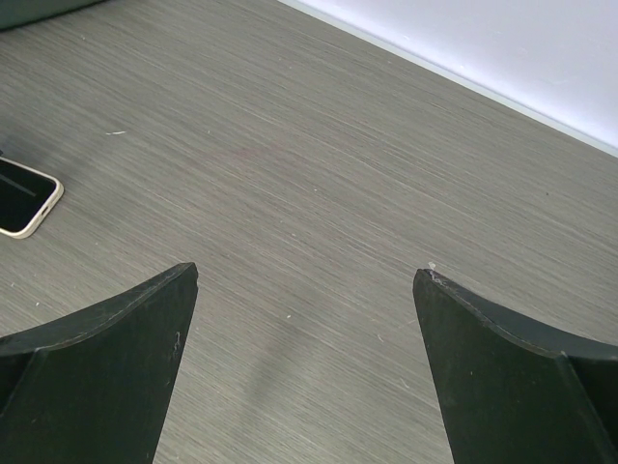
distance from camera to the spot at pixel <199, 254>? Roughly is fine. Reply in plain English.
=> Somewhere near 40 cm.
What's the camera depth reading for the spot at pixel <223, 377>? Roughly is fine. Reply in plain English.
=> Around 36 cm.
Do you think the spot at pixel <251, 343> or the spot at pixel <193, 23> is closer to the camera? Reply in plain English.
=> The spot at pixel <251, 343> is the nearer one.
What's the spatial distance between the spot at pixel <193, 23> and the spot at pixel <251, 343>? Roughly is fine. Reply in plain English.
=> Just about 46 cm.
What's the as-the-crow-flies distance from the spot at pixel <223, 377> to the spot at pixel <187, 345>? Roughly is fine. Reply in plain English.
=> Somewhere around 5 cm.
